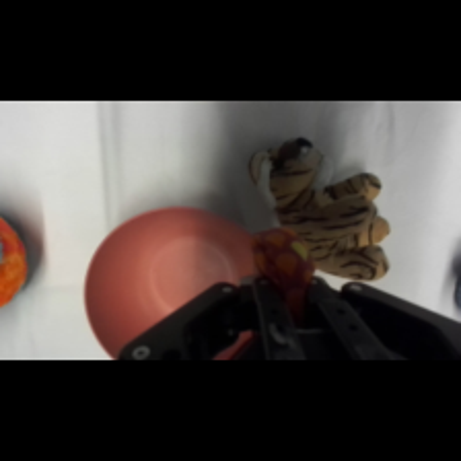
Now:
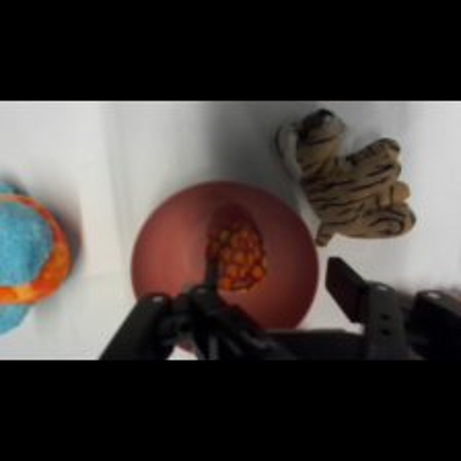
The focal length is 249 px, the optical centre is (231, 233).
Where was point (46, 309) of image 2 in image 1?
[2, 318]
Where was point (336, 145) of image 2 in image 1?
[312, 177]
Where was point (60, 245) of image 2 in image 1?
[14, 258]
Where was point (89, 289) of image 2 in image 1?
[49, 301]
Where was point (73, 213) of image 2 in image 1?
[35, 221]
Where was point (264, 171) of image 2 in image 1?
[240, 195]
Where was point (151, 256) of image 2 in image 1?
[110, 276]
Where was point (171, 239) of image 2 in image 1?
[136, 259]
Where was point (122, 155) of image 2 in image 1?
[91, 165]
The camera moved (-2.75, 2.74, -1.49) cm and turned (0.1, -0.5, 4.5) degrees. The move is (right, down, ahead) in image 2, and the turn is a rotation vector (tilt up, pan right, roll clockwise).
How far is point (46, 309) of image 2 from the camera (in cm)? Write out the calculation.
In image 1: (2, 318)
Lens distortion: small
With the camera's turn undone = (2, 318) rotated by (-0.1, 0.5, -4.5) degrees = (13, 335)
Disparity in x = 13 - 46 = -33 px
Pixels from centre = 13 - 231 = -218 px
Depth = (focal length * move right - pixels from centre * move ahead) / disparity = (249 * (-2.75) - (-218) * (-1.49)) / (-33) = (-684.75 - 324.82) / (-33) = -1009.57 / (-33) = 30.6 cm
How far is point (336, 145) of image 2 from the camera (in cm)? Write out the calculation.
In image 1: (312, 177)
Lens distortion: small
With the camera's turn undone = (312, 177) rotated by (-0.1, 0.5, -4.5) degrees = (310, 171)
Disparity in x = 310 - 336 = -26 px
Pixels from centre = 310 - 231 = 79 px
Depth = (focal length * move right - pixels from centre * move ahead) / disparity = (249 * (-2.75) - 79 * (-1.49)) / (-26) = (-684.75 - (-117.71)) / (-26) = -567.04 / (-26) = 21.8 cm
